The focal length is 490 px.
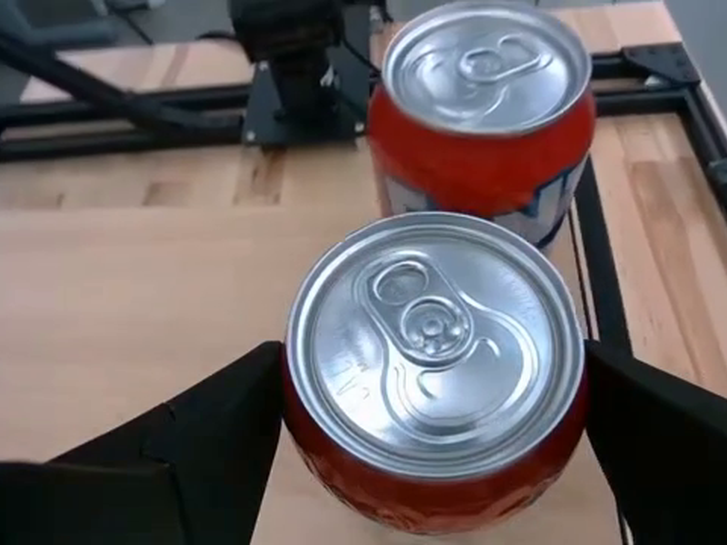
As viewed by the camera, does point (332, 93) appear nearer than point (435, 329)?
No

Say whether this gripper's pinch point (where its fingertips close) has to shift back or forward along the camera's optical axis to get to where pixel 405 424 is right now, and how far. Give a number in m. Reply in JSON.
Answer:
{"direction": "back", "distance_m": 0.024}

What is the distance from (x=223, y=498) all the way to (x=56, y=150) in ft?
1.875

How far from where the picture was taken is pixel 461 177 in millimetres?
129

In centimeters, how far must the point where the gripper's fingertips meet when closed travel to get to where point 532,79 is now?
7.7

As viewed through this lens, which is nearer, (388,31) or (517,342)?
(517,342)

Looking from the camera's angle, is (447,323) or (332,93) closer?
(447,323)

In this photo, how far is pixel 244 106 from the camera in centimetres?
53.1

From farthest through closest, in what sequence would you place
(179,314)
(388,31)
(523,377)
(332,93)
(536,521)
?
(388,31) → (332,93) → (179,314) → (536,521) → (523,377)

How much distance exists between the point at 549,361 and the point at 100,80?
0.513m

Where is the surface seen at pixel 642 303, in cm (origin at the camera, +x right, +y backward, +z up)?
(21.8, -36.9, -2.4)

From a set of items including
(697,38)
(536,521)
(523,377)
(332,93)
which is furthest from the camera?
(697,38)

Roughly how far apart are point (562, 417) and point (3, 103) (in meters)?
0.689

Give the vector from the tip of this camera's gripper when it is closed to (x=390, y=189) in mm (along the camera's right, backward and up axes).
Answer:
(-8, -40, 44)

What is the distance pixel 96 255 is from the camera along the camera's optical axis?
276mm

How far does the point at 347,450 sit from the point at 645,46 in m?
0.573

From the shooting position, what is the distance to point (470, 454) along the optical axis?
0.081m

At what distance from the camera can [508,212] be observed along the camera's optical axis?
0.134 m

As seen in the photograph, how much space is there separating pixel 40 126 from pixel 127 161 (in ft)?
0.415

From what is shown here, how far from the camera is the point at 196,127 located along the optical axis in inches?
19.66

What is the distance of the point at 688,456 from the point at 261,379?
0.225 ft

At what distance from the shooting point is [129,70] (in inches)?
23.57

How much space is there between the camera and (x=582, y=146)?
0.129 metres

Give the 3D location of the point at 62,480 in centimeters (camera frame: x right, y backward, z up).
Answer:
(-2.7, -4.4, -1.9)

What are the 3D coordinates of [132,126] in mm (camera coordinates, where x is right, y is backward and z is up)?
(-245, -531, 156)

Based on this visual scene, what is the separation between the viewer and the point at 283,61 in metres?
0.443

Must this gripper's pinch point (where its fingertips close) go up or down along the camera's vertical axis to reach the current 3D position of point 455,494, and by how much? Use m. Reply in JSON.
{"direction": "down", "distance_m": 0.019}
